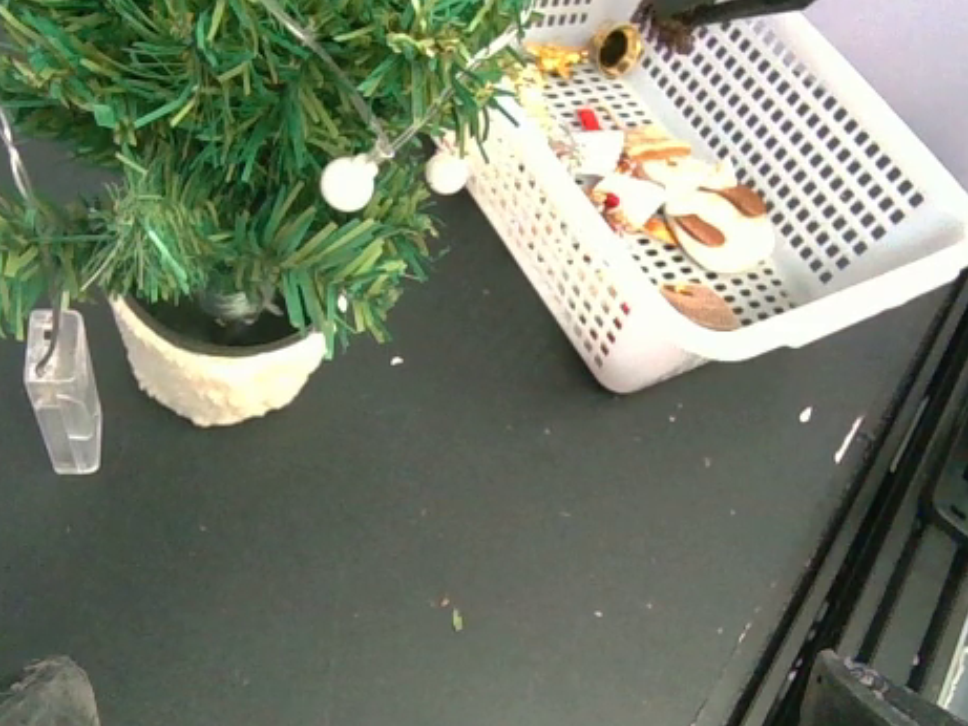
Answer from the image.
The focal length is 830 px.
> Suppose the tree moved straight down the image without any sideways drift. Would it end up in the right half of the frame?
no
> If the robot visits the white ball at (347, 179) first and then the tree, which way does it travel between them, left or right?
left
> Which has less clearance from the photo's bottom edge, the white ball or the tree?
the white ball
